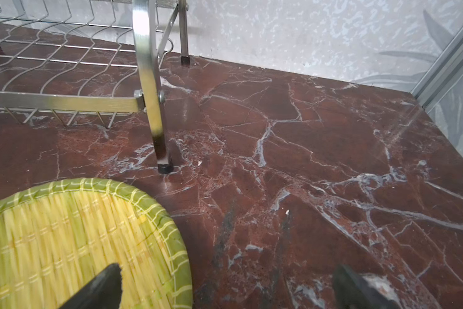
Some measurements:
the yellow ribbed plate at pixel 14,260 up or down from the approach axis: Down
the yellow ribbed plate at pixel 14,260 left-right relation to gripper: Left
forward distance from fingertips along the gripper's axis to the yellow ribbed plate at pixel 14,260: 4.2 cm
